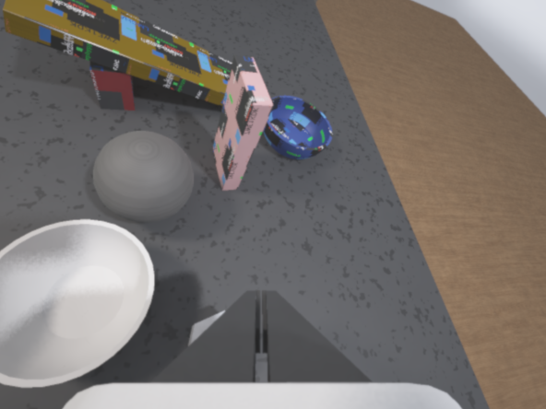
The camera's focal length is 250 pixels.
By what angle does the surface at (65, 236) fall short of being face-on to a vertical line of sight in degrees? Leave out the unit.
73
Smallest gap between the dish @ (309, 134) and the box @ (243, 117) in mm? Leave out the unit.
48
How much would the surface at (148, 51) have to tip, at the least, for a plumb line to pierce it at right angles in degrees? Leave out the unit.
17
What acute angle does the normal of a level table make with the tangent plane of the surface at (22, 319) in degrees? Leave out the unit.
40
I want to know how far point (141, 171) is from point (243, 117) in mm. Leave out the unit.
80
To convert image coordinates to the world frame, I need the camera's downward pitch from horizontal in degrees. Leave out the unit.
54
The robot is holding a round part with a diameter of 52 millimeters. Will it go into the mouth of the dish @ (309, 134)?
Yes.
